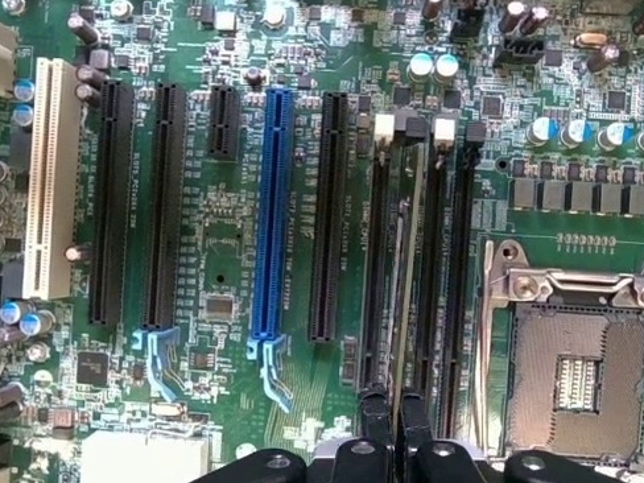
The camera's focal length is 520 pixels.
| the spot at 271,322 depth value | 0.19 m |
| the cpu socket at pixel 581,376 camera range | 0.18 m |
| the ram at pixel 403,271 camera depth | 0.19 m |
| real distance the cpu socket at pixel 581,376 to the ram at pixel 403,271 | 0.08 m |
